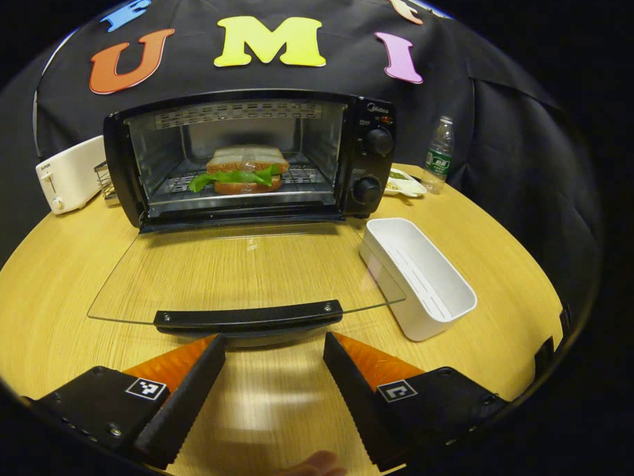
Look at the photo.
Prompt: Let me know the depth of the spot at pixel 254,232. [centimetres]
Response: 26.9 centimetres, roughly.

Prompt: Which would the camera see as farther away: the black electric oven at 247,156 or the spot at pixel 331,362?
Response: Probably the black electric oven at 247,156.

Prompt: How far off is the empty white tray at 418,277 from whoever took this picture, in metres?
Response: 0.232 metres or so.

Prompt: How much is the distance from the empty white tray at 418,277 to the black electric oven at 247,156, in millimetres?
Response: Somewhere around 268 millimetres.

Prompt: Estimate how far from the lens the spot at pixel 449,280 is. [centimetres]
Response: It's about 19.4 centimetres away.

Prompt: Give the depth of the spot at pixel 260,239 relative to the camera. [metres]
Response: It's 0.258 metres away.

